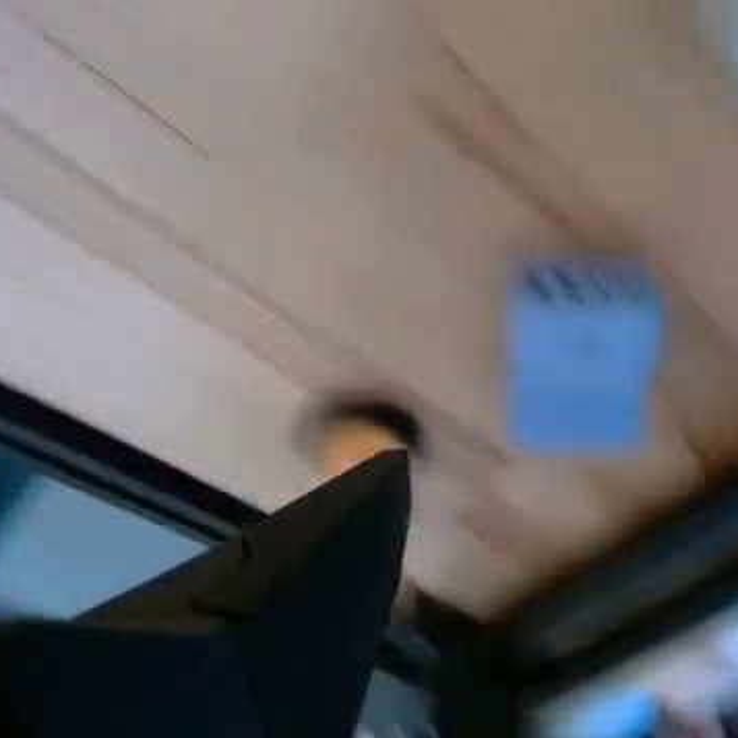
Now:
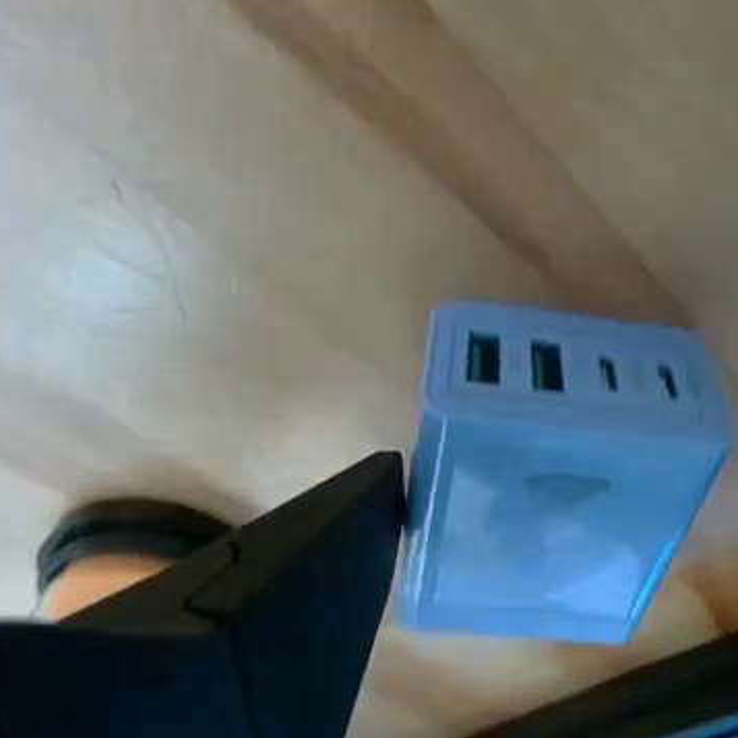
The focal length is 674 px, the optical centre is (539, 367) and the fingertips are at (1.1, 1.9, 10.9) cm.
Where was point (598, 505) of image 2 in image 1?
[595, 356]
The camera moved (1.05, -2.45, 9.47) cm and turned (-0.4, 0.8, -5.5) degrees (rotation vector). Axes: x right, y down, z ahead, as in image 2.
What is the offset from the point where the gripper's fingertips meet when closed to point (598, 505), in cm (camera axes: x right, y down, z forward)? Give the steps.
In image 1: (595, 356)
Lens distortion: small
With the camera's turn undone = (595, 356) rotated by (0.4, -0.8, 5.5) degrees = (587, 356)
Parallax in y = 356 - 505 = -149 px
Pixels from centre = 356 - 367 = -11 px
Depth = (focal length * move down - pixels from centre * move ahead) / parallax = (674 * (-2.45) - (-11) * 9.47) / (-149) = (-1651.3 - (-104.17)) / (-149) = -1547.13 / (-149) = 10.4 cm
Right of the camera = (x - centre x) * depth / focal length = (598 - 539) * 10.4 / 674 = 0.9 cm
Down from the camera = (y - centre y) * depth / focal length = (505 - 367) * 10.4 / 674 = 2.1 cm
Offset = (right, down, depth) - fingertips = (0.9, 2.1, 10.4) - (1.1, 1.9, 10.9) = (-0.2, 0.2, -0.5) cm
Between the fingers? yes
